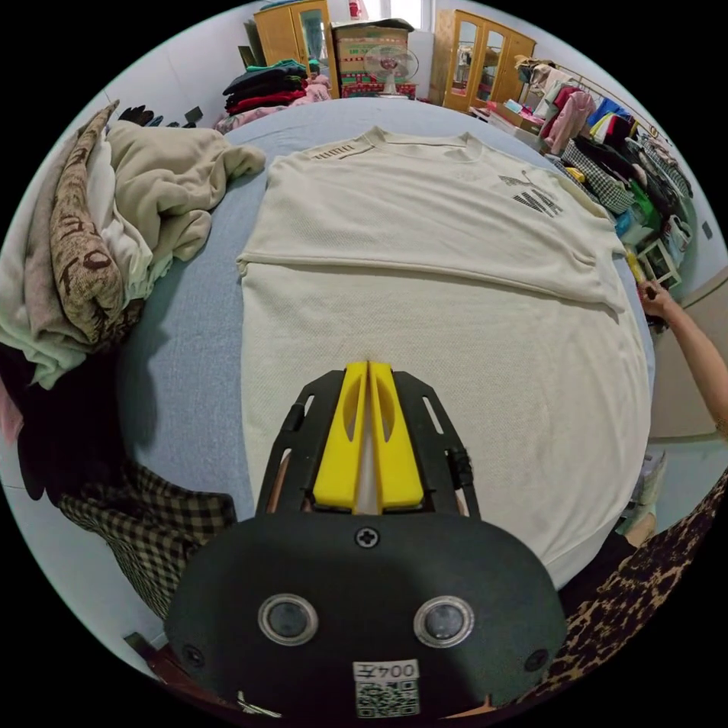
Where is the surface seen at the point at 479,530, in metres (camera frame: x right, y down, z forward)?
(0.032, 0.046, 0.044)

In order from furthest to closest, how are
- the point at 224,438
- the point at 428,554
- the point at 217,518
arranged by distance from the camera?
the point at 224,438
the point at 217,518
the point at 428,554

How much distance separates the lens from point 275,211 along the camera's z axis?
0.217 meters

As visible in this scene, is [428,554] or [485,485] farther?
[485,485]

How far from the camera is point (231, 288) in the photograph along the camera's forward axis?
21.8 cm

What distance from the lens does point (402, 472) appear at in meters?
0.069

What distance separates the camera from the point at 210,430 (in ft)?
0.605

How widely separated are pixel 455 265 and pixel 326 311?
0.470 feet

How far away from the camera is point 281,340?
196 millimetres

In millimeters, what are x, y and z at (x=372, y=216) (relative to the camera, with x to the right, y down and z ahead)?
(9, -176, 223)

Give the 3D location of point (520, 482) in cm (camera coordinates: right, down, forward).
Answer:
(15.3, 11.5, 15.8)

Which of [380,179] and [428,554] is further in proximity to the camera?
[380,179]

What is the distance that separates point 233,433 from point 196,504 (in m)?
0.079

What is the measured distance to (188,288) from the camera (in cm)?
22.5

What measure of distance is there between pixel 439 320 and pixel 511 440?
135 millimetres

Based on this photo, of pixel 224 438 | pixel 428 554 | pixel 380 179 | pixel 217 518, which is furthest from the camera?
pixel 380 179

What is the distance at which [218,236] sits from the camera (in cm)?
24.0

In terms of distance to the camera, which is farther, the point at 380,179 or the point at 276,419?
the point at 380,179

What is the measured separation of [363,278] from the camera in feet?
0.678

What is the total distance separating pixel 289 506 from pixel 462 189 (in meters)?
0.382

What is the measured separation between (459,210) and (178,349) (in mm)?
392

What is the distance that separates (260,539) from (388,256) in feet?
0.773

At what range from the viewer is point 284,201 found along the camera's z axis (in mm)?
218
